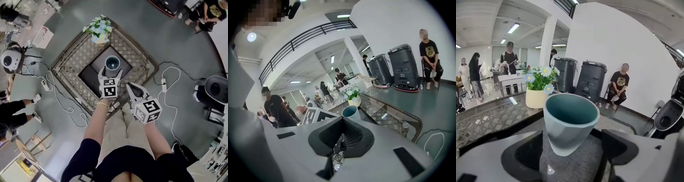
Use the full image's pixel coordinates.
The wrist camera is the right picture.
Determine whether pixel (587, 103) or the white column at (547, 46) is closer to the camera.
pixel (587, 103)
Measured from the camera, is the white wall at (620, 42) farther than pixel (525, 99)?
Yes
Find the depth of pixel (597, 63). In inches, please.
52.2
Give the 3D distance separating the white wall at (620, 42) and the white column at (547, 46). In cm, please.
218.3
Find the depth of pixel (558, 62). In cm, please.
181.7
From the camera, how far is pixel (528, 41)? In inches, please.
161.4
